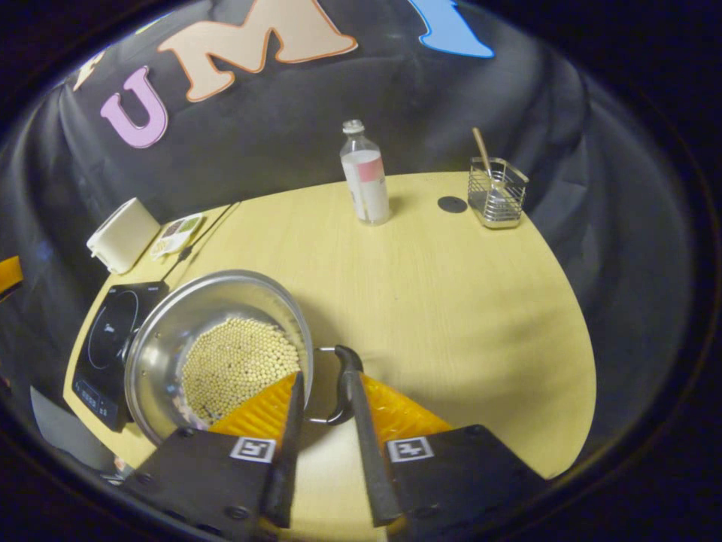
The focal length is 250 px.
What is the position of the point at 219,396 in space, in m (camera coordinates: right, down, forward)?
(-0.159, 0.167, 0.208)

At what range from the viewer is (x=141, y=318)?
0.255 m

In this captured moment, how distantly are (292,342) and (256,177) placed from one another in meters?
0.445

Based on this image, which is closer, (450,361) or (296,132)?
(450,361)

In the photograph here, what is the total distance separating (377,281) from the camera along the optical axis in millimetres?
311

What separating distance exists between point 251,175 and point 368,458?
592mm

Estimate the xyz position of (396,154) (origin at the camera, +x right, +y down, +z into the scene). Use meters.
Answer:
(0.083, -0.277, 0.453)

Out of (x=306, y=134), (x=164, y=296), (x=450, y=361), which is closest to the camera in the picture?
(x=450, y=361)

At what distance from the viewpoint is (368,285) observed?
309 mm

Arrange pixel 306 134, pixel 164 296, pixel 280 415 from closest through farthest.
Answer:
pixel 280 415
pixel 164 296
pixel 306 134

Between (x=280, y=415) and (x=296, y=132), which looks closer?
(x=280, y=415)

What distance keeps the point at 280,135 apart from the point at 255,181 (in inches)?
5.82

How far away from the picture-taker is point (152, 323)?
0.219 metres

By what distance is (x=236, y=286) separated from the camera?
25.5 cm

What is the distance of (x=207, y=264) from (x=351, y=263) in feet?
0.906

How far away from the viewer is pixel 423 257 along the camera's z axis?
0.330 metres

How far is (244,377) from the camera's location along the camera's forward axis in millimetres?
226

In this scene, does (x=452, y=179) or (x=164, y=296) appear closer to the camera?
(x=164, y=296)

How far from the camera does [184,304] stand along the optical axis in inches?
9.73

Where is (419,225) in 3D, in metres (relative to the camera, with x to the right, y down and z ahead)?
(0.096, -0.083, 0.377)

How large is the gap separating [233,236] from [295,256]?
17.6 cm

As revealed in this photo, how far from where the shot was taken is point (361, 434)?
0.260 ft

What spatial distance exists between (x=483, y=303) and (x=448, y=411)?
14.7cm
